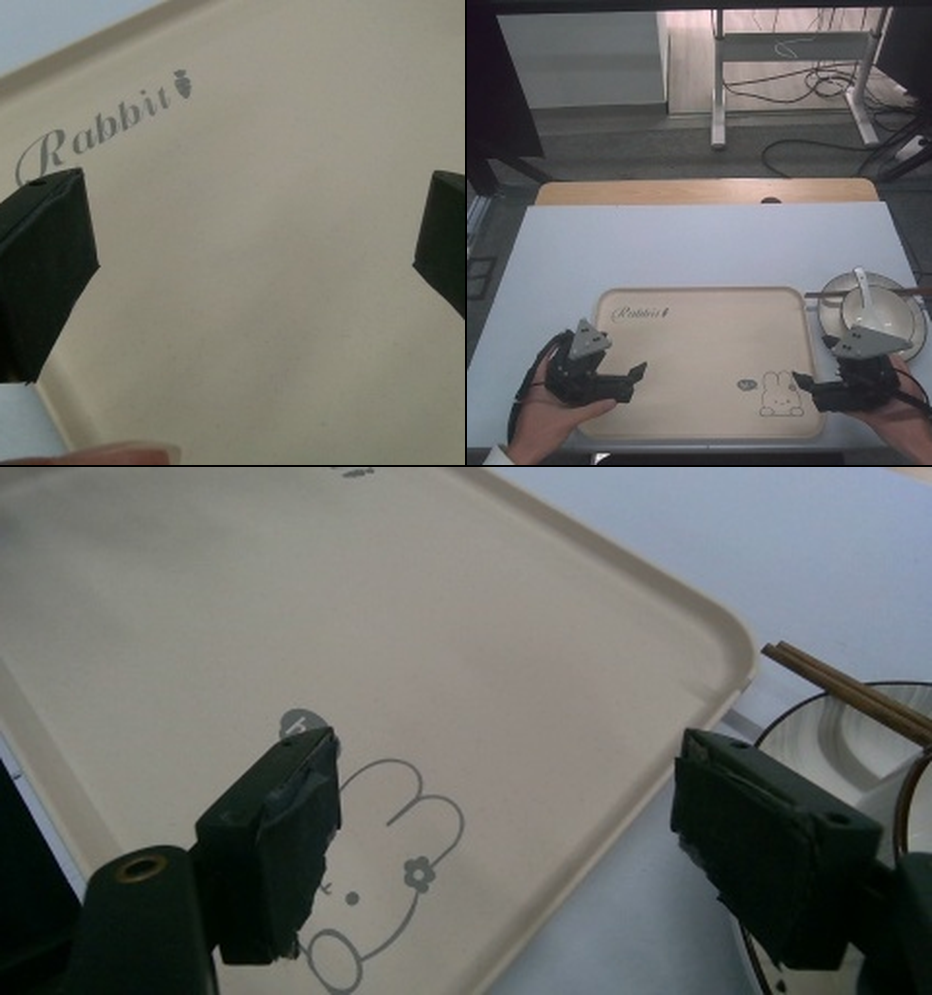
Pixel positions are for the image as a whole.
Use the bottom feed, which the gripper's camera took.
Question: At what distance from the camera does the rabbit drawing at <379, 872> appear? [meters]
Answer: 0.167 meters.

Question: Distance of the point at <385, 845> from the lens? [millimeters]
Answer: 172 millimeters.

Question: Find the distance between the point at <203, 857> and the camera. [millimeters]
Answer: 67 millimeters.

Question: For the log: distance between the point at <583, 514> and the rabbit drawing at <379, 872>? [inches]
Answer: 9.3 inches.

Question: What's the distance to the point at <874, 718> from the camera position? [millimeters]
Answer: 169 millimeters.

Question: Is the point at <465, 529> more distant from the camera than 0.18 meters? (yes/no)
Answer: Yes.

